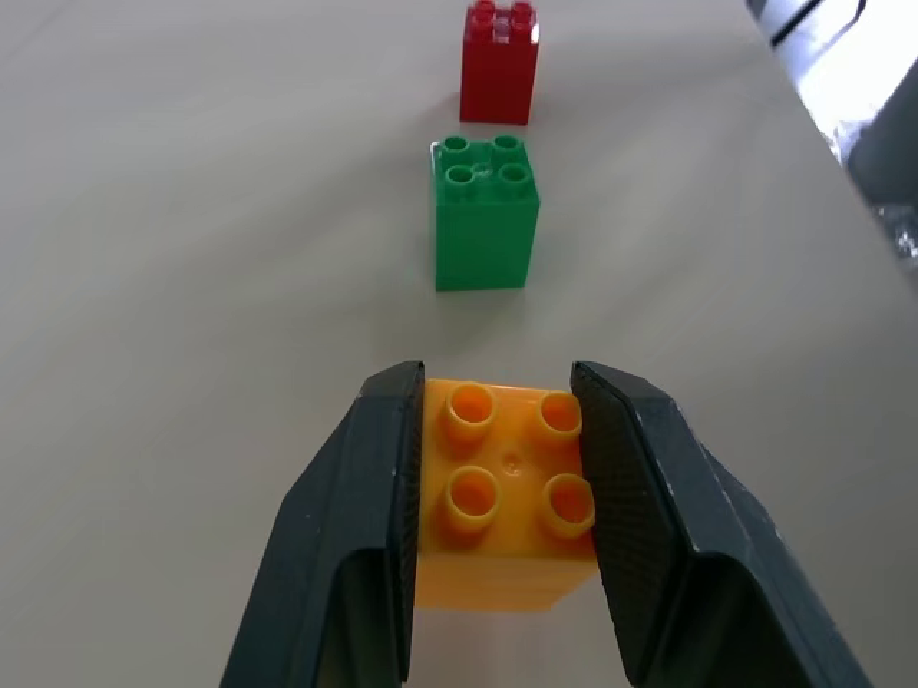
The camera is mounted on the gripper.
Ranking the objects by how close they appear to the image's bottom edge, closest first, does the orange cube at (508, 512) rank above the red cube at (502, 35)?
yes
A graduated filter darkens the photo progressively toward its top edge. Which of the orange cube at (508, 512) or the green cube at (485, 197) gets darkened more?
the green cube
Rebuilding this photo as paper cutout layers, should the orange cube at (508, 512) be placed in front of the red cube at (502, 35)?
yes
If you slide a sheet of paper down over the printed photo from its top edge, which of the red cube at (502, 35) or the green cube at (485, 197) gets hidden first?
the red cube
